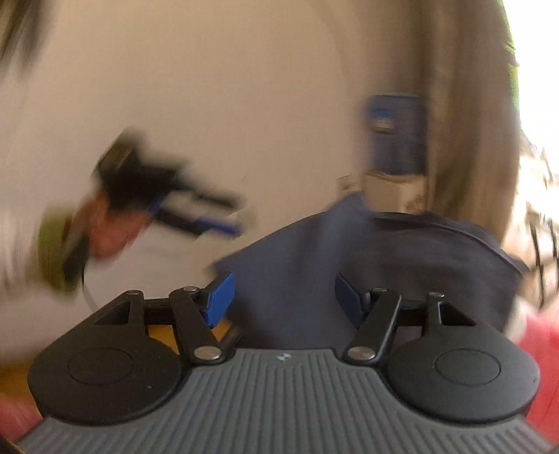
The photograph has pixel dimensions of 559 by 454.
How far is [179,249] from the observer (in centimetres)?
98.8

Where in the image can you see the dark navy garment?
[384, 251]

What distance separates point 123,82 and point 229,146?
47.9 centimetres

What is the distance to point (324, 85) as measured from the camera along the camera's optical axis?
1063 mm

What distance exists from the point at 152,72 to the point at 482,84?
1.314 metres

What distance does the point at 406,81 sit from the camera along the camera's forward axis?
1.123 metres

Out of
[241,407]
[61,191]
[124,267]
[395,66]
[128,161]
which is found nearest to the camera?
[241,407]

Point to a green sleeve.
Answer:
[52,251]

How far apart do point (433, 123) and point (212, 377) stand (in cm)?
132.1

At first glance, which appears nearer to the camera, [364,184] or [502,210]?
[502,210]

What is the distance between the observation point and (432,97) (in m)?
0.972

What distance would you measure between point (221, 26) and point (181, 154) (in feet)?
1.701

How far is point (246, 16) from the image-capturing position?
78.2 centimetres

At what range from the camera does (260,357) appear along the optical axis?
0.058m

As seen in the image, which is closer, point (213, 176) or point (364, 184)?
point (213, 176)

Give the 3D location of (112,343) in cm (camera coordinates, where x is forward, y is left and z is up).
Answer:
(5.4, 4.7, -3.4)

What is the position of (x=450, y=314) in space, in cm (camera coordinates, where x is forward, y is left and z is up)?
(7.6, -6.0, -3.4)

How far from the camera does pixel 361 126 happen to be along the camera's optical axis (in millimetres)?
1227

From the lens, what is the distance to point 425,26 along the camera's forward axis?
0.853 meters
